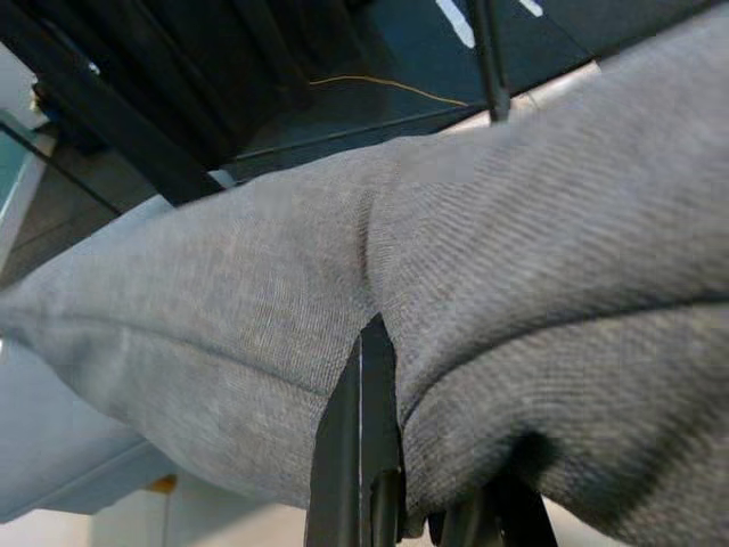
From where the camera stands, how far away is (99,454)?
637mm

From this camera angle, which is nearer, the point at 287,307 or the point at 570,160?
the point at 570,160

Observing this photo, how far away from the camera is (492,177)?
69 millimetres

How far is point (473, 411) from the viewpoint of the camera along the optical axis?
6.0 centimetres

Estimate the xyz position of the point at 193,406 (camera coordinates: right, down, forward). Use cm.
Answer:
(-4.6, 3.7, 12.4)

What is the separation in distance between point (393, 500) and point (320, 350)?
0.157 ft

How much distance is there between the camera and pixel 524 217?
6.2 cm

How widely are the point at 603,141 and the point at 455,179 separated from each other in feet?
0.07

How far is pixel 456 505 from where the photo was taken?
6.6 cm

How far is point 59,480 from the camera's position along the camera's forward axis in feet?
2.15

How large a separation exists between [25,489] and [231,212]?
2.517ft

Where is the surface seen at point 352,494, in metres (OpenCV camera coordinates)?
(-0.002, 0.031, 0.063)

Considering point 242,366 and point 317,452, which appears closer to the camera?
point 317,452

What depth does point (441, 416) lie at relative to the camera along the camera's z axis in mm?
64

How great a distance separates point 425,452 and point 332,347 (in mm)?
44

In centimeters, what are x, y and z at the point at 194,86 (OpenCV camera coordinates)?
(-26.1, -27.9, 70.7)

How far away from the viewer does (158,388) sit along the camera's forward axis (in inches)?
5.23

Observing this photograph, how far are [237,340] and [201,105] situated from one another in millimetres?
710

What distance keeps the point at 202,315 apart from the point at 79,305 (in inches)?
2.63

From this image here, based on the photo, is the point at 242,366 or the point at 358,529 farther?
the point at 242,366

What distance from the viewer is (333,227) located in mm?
117
